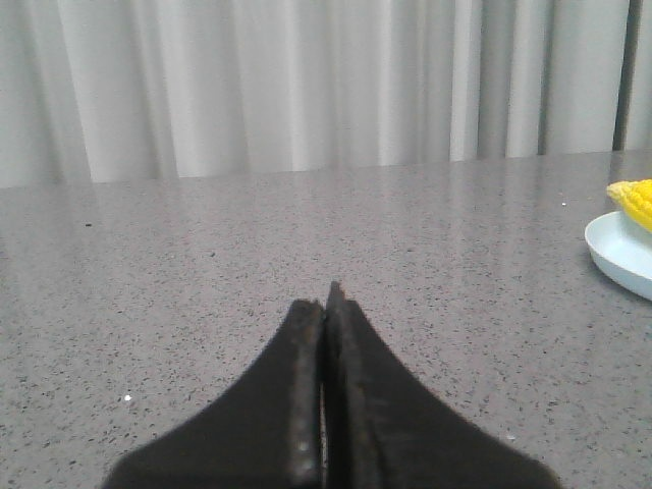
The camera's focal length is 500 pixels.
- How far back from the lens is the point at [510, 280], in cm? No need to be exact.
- Somewhere near 37 centimeters.
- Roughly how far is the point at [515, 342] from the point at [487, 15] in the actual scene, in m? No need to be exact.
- It comes to 0.56 meters.
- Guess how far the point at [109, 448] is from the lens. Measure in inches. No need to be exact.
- It's roughly 9 inches from the lens.
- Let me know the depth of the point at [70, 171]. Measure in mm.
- Around 767 millimeters.
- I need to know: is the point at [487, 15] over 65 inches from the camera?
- No
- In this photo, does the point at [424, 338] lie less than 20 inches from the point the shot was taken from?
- Yes
